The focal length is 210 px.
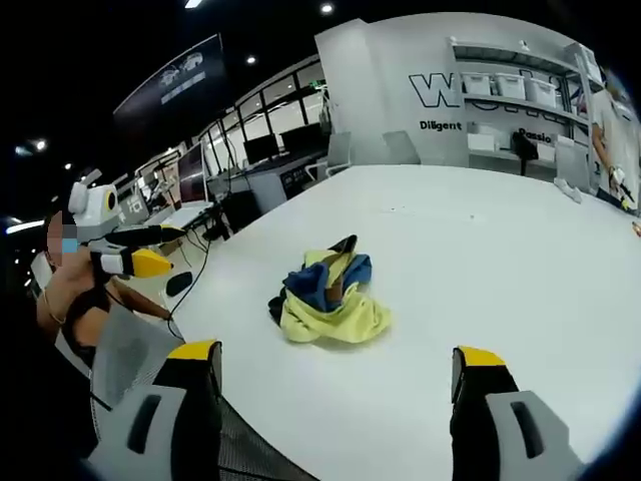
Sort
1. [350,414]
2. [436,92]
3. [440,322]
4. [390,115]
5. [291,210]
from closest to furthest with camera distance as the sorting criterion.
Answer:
[350,414], [440,322], [291,210], [436,92], [390,115]

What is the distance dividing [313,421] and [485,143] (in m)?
2.225

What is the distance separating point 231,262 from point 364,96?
2.595 metres

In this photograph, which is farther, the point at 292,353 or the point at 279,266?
the point at 279,266

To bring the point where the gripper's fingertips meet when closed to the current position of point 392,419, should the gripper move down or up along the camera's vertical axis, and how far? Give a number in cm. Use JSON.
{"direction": "down", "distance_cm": 12.5}

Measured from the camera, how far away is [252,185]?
95.84 inches

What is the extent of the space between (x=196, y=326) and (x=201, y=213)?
0.455 meters

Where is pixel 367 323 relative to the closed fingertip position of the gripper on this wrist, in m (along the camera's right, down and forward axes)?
(0.036, 0.041, 0.140)

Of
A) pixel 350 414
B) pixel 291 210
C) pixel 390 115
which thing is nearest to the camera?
pixel 350 414

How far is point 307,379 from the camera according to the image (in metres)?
0.231

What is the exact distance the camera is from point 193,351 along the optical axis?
0.264 feet

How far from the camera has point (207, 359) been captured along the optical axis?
0.254 feet

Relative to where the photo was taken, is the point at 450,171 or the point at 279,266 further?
the point at 450,171

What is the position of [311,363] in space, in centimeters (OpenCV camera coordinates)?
(-2.6, 14.9, 25.1)

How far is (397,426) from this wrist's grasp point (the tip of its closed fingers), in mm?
144

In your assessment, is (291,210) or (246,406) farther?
(291,210)

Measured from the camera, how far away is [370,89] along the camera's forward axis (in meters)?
2.030

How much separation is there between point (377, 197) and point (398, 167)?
459mm

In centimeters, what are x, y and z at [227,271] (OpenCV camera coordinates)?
(-27.0, 5.2, 50.0)

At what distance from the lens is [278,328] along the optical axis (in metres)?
0.314

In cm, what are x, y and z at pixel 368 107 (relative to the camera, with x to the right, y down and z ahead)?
(45.2, -179.3, 217.5)

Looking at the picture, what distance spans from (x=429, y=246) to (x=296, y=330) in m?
0.306

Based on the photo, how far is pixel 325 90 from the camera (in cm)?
214.8

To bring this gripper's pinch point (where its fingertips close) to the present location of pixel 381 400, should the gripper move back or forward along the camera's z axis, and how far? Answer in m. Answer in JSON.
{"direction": "forward", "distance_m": 0.062}

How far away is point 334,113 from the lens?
2259 mm

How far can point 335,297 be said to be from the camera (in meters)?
0.272

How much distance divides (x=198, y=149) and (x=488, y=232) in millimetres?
935
